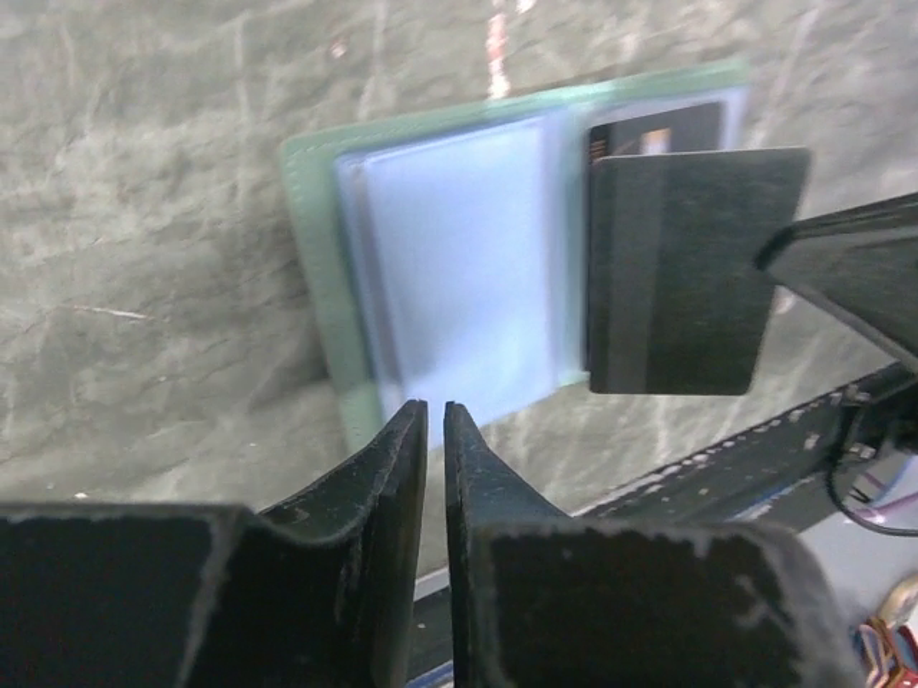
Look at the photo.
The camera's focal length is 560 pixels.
Prompt: What distance along the pointing axis separates the jaws from the thin credit card @ <686, 129>? Use a full sentence.
Response: Only counting the approach direction, the thin credit card @ <686, 129> is forward of the fingertip plane by 8.5 centimetres.

Prompt: Check whether the end effector's approach axis comes within 3.4 centimetres of the thin credit card @ <686, 129>.
Response: No.

